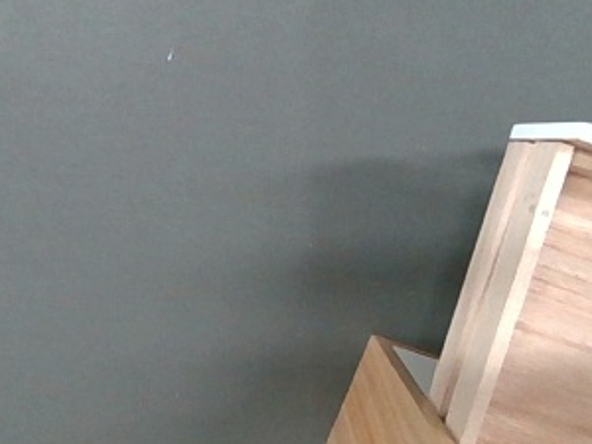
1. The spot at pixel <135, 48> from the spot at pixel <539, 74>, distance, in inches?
around 11.2 inches
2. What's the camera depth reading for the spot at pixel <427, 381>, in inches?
around 20.2 inches
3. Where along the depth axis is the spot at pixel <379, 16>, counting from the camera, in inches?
around 21.5 inches
